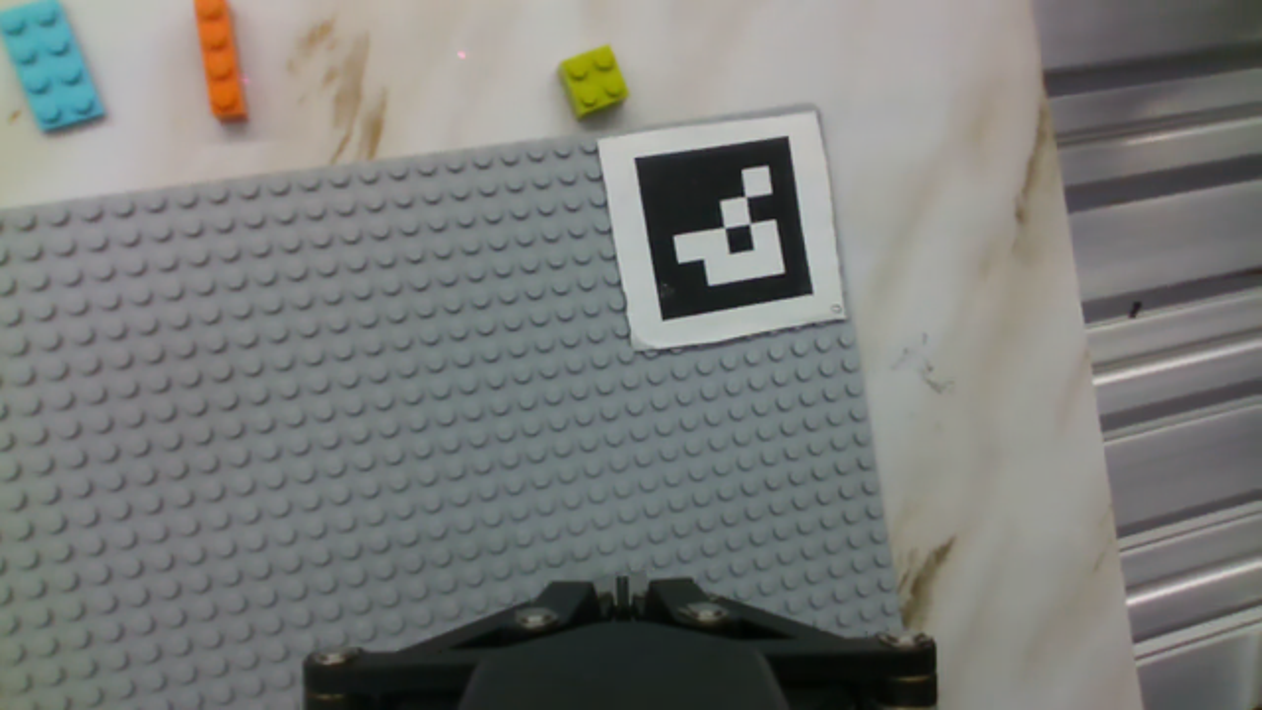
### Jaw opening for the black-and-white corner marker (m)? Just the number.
0.071

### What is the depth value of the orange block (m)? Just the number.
0.236

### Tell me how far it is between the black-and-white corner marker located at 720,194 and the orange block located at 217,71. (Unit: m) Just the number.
0.144

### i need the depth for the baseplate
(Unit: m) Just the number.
0.254

